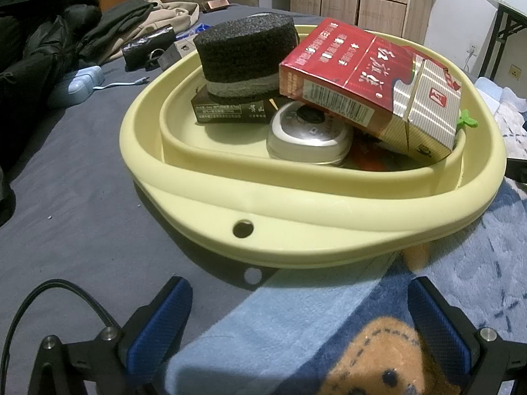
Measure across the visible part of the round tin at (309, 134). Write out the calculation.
Physical size ≈ 4.3 cm
Edge pixels: (270, 127), (350, 143)
Size in the image = √((350 − 270)² + (143 − 127)²) = 82 px
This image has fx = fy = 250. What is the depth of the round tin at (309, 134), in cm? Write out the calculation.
Depth = focal length × physical size / size in the image = 250 × 4.3 / 82 = 13.1 cm
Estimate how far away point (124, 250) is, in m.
0.11
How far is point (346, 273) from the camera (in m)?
0.11
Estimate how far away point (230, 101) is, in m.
0.14
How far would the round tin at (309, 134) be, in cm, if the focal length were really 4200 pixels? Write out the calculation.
Depth = focal length × physical size / size in the image = 4200 × 4.3 / 82 = 220.2 cm
